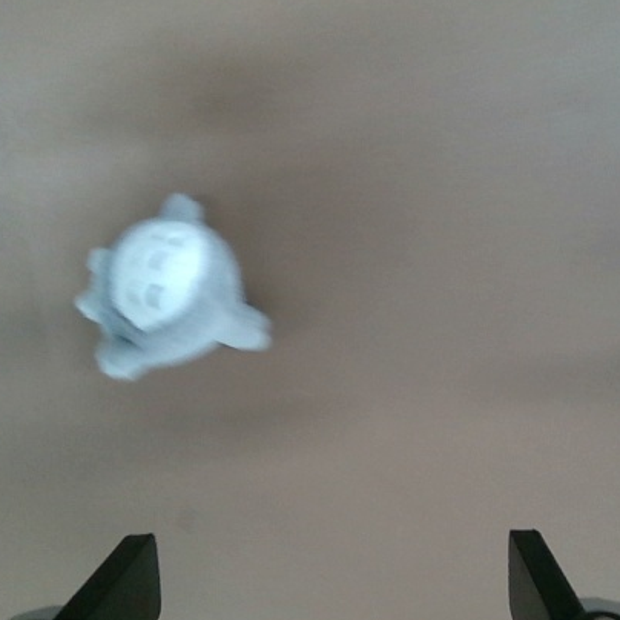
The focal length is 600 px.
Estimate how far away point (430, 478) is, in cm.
42.8
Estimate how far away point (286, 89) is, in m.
0.37
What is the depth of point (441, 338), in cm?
40.4
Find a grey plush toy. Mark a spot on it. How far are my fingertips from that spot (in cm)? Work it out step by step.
Where the fingertips would meet: at (334, 542), depth ≈ 16.4 cm
Grey plush toy: at (163, 300), depth ≈ 30.9 cm
Ahead = object depth - fingertip depth = 30.9 - 16.4 = 14.5 cm
Right of the fingertips ≈ -9.9 cm
Down from the fingertips ≈ -7.3 cm
Straight-line distance = √(ahead² + right² + down²) = √(14.5² + (-9.9)² + (-7.3)²) = 19.0 cm
